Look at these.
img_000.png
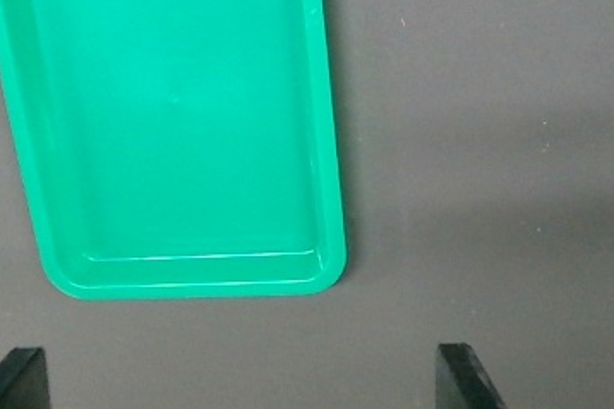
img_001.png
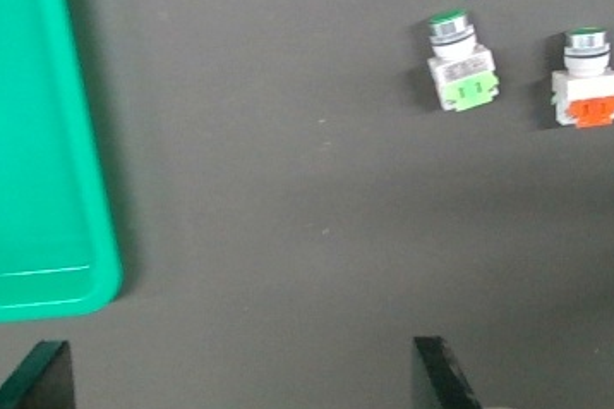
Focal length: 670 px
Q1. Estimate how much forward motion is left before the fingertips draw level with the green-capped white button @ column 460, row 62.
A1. Approximately 27.8 centimetres.

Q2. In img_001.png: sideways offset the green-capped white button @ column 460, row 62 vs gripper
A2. Right: 12.3 centimetres.

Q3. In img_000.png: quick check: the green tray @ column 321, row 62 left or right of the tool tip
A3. Right.

